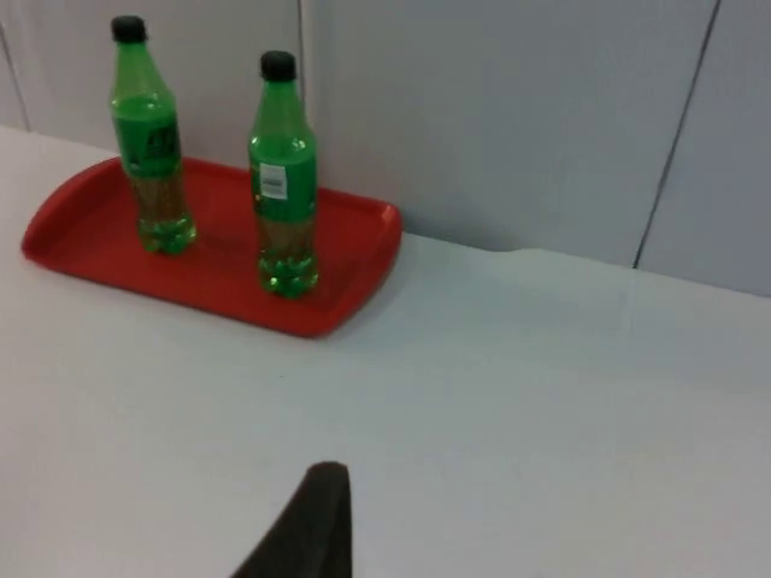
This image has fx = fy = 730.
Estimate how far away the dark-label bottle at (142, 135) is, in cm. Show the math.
Real size ≈ 5.8 cm
Edges: (117, 140), (177, 129)
Size in pixels = √((177 - 117)² + (140 - 129)²) = 61 px
Distance from the camera = focal length · real size / size in pixels = 730 · 5.8 / 61 = 69.4 cm
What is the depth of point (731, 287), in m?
0.805
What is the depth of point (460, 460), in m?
0.600
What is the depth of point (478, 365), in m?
0.692
